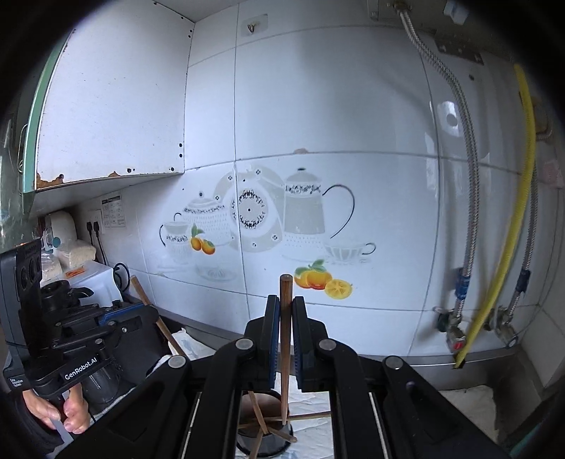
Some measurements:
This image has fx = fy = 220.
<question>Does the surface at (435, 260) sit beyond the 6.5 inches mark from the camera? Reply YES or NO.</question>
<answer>YES</answer>
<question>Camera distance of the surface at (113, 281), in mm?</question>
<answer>Looks like 479 millimeters.</answer>
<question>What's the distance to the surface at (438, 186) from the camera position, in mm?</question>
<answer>The surface at (438, 186) sits about 254 millimeters away.</answer>
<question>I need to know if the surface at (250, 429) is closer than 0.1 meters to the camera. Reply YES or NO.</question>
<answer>NO</answer>
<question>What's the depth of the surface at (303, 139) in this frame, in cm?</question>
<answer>About 30.5 centimeters.</answer>
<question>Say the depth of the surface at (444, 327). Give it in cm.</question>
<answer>Roughly 28.3 centimeters from the viewpoint.</answer>
